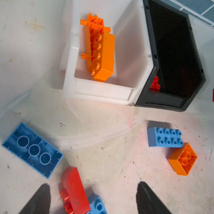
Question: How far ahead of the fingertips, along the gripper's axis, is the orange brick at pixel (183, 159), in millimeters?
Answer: 133 mm

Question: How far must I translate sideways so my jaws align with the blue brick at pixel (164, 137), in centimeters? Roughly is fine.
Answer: right 13 cm

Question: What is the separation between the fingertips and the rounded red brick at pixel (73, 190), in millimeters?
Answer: 95 mm

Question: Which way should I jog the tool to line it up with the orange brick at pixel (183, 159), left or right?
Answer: right

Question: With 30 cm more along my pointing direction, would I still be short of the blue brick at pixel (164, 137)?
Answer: no

